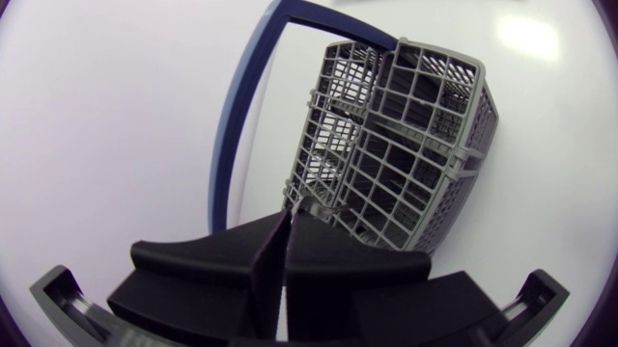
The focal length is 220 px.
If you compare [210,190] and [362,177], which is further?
[362,177]

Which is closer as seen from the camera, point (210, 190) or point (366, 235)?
point (210, 190)

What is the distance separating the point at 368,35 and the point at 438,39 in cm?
16.7

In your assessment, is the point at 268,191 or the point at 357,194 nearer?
the point at 357,194

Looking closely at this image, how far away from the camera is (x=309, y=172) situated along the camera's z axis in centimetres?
20.5

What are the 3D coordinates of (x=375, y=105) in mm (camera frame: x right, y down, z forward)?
(52, -36, 143)

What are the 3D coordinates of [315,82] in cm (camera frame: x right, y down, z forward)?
(3.0, -14.7, 41.1)

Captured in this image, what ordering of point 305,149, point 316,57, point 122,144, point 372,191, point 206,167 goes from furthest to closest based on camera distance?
point 206,167, point 122,144, point 316,57, point 305,149, point 372,191

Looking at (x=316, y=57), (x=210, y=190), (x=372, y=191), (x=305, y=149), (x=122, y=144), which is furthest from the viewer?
(x=122, y=144)

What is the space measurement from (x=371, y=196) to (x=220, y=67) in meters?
0.555

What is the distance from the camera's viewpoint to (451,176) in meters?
0.096

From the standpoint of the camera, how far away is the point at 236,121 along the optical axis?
10.0 centimetres

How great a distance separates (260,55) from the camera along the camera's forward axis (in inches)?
3.60

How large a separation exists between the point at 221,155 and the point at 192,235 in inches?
30.51

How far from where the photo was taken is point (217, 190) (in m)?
0.111

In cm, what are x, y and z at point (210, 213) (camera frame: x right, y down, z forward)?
(-5.1, 3.2, 11.6)

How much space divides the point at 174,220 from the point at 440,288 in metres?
0.809

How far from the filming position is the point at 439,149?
4.06 inches

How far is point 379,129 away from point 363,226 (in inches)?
2.75

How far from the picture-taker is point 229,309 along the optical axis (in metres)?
0.032

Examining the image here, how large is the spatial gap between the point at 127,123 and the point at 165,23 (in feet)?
0.959

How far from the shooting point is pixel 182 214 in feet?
2.190

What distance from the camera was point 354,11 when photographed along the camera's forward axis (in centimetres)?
31.8
